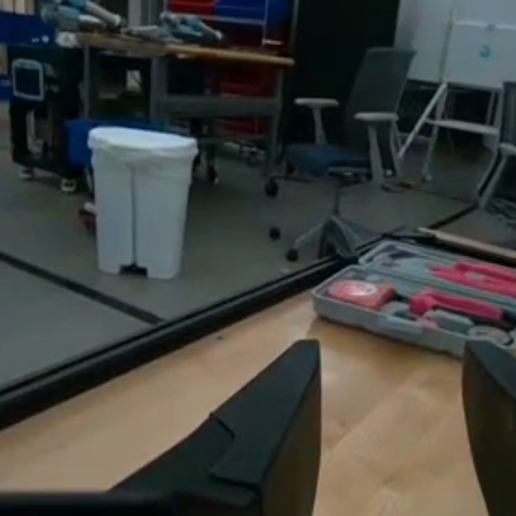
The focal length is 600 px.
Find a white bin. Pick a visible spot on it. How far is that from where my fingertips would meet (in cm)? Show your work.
Where the fingertips would meet: pixel (395, 370), depth ≈ 11.0 cm
White bin: pixel (143, 158), depth ≈ 249.8 cm
Forward = object depth − fingertip depth = 249.8 − 11.0 = 238.8 cm
Right of the fingertips ≈ -82.6 cm
Down from the fingertips ≈ -46.2 cm
Total distance = √(forward² + right² + down²) = √(238.8² + (-82.6)² + (-46.2)²) = 256.9 cm
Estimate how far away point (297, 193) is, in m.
4.567
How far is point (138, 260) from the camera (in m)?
2.732
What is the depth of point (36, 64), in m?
3.790
